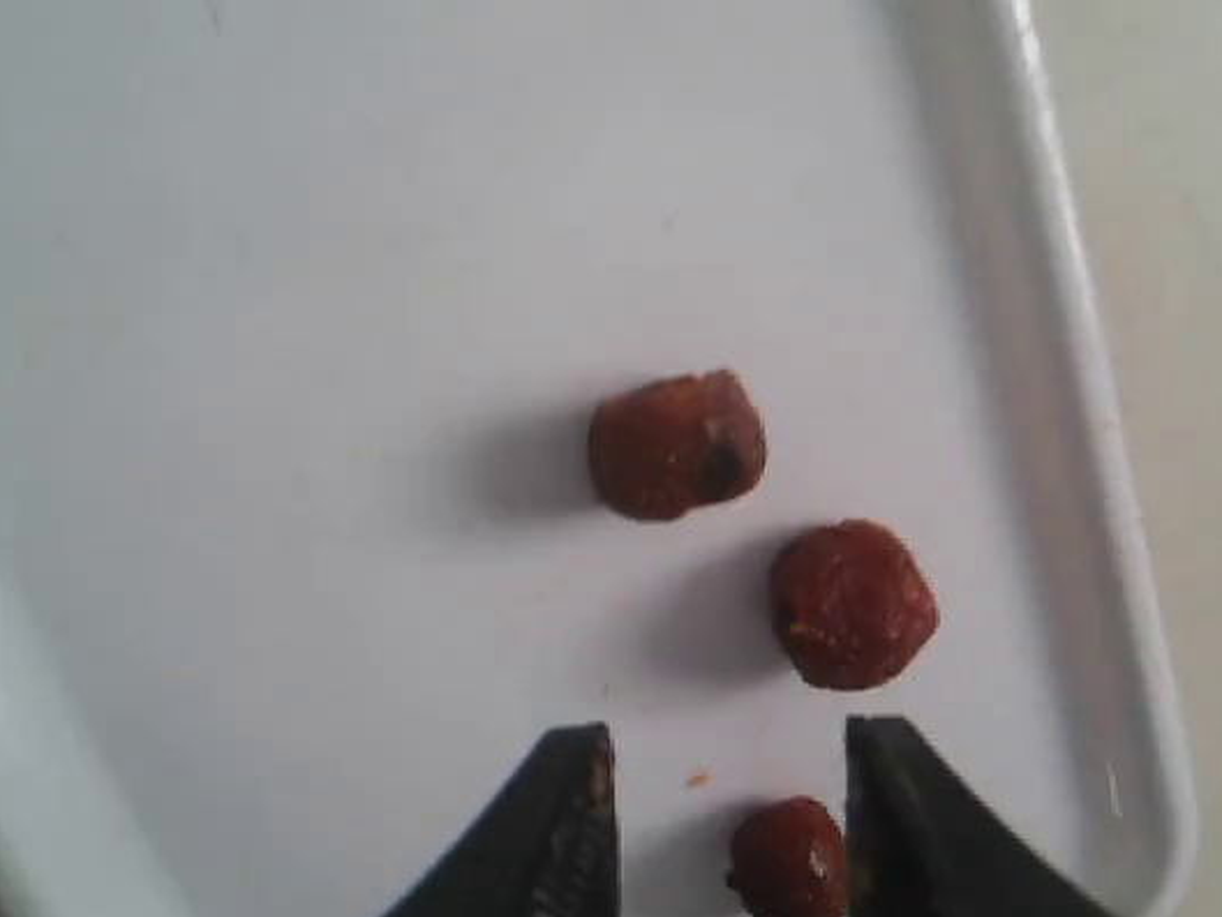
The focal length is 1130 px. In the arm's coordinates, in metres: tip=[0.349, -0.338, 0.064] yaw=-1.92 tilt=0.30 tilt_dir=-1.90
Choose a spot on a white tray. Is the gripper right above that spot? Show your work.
White tray: pixel (324, 266)
Spot straight below the gripper: (588, 542)
Offset right in the image ~ -0.036 m
Offset up in the image ~ 0.046 m
Image right, in the arm's axes = (cos(yaw), sin(yaw)) = (cos(-1.92), sin(-1.92)) = (-0.342, -0.940)
Image up, in the arm's axes = (-sin(yaw), cos(yaw)) = (0.940, -0.342)
Move = offset right * image right + offset up * image up = -0.036 * (-0.342, -0.940) + 0.046 * (0.940, -0.342) = (0.056, 0.018) m
New position = tip + move = (0.349, -0.338) + (0.056, 0.018) = (0.405, -0.320) m
Length of the move = sqrt(0.056**2 + 0.018**2) = 0.059 m
Lined up (within 0.02 m)? 0.059 >= 0.02, so no
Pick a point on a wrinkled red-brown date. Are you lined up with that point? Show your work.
Wrinkled red-brown date: pixel (851, 594)
Spot straight below the gripper: (588, 542)
Offset right in the image ~ 0.038 m
Offset up in the image ~ -0.004 m
Image right, in the arm's axes = (cos(yaw), sin(yaw)) = (cos(-1.92), sin(-1.92)) = (-0.342, -0.940)
Image up, in the arm's axes = (-sin(yaw), cos(yaw)) = (0.940, -0.342)
Move = offset right * image right + offset up * image up = 0.038 * (-0.342, -0.940) + (-0.004) * (0.940, -0.342) = (-0.017, -0.034) m
New position = tip + move = (0.349, -0.338) + (-0.017, -0.034) = (0.332, -0.372) m
Length of the move = sqrt((-0.017)**2 + (-0.034)**2) = 0.038 m
Lined up (within 0.02 m)? 0.038 >= 0.02, so no
